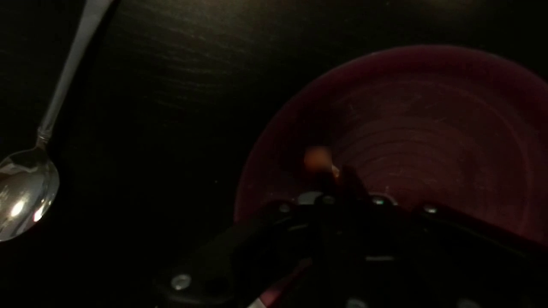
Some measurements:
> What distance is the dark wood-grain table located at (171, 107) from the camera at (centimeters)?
17.6cm
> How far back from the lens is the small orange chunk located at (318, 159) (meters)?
0.177m
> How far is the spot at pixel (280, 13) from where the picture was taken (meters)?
0.160m
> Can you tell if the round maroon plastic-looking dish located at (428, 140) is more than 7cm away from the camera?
yes
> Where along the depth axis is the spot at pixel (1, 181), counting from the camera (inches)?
6.9in
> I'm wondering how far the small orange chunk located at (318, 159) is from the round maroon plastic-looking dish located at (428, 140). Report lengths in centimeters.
6.2cm
